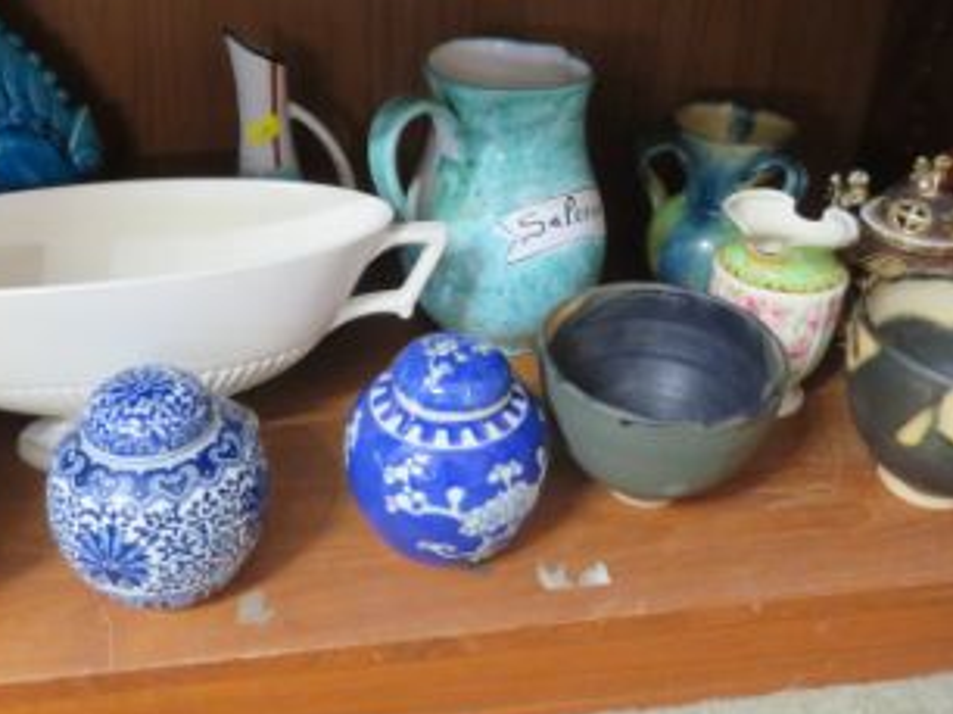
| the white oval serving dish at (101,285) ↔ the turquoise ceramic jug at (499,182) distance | 230 mm. |
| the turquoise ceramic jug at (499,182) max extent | 172 mm. |
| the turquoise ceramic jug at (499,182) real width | 117 mm. |
